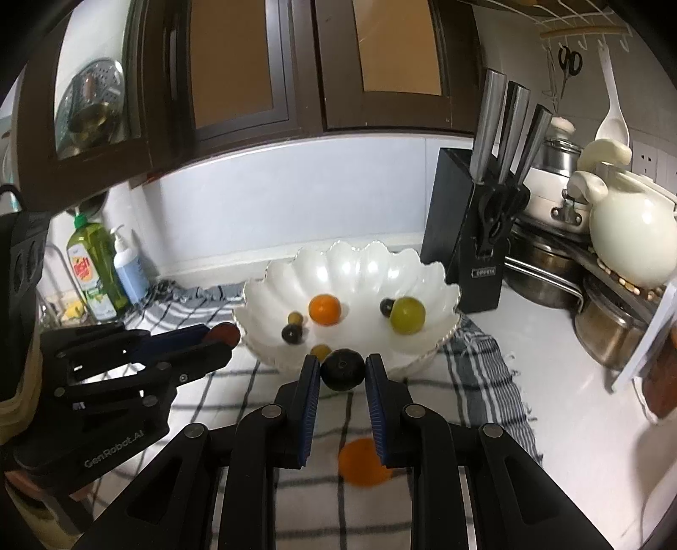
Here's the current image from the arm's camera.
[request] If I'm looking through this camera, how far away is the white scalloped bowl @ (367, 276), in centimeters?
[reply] Estimated at 43 centimeters.
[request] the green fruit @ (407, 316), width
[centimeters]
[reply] About 4 centimeters across.
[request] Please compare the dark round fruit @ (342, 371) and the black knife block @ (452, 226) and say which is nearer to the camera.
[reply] The dark round fruit is in front.
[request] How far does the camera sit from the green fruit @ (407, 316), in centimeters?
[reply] It's about 31 centimeters away.
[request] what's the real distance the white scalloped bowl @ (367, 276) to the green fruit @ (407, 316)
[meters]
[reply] They're about 0.14 meters apart.
